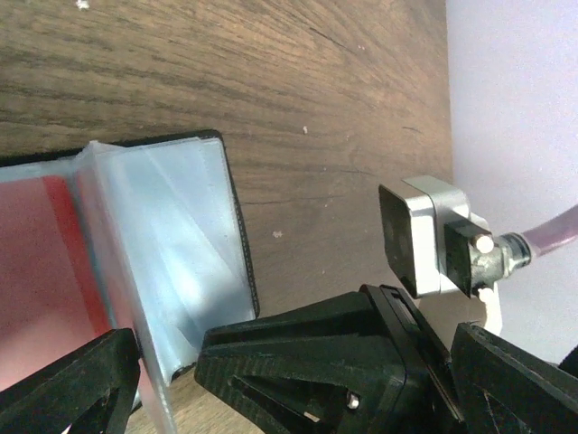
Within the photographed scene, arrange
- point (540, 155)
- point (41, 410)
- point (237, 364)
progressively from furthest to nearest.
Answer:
1. point (540, 155)
2. point (237, 364)
3. point (41, 410)

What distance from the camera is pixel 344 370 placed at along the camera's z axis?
0.426ft

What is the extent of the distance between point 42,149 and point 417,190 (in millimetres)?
136

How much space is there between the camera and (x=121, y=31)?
0.467ft

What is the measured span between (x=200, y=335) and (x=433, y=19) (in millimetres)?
563

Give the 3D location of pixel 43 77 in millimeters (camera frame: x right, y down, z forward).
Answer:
(-86, -49, 120)

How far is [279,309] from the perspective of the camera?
0.22m

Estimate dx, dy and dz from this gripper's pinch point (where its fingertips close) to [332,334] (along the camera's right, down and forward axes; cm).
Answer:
(1.8, 1.8, 6.9)

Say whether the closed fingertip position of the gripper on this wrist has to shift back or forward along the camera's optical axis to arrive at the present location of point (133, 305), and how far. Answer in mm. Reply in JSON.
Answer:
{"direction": "forward", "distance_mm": 35}

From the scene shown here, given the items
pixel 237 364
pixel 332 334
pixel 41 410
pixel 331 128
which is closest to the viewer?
pixel 41 410

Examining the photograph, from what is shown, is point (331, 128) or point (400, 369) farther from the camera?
point (331, 128)

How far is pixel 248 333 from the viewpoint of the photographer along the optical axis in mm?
156

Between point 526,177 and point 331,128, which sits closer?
point 331,128

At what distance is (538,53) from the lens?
0.55 metres

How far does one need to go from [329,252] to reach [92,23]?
199 mm

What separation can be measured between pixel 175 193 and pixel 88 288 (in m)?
0.05

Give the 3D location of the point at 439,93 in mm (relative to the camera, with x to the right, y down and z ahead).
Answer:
(222, -192, 533)

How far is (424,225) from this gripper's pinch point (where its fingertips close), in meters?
0.07

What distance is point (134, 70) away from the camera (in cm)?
14.6

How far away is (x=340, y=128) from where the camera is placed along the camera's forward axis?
0.938ft

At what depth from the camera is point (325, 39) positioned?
27.1cm

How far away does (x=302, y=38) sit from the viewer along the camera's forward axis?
0.25 m

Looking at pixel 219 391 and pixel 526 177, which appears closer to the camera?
pixel 219 391

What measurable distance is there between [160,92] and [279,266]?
11.9 centimetres

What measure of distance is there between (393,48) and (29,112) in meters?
0.36

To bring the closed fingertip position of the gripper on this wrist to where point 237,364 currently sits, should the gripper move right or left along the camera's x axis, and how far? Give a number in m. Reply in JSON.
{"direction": "left", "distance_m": 0.023}

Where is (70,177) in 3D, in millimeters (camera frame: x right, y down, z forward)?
(-80, -15, 126)
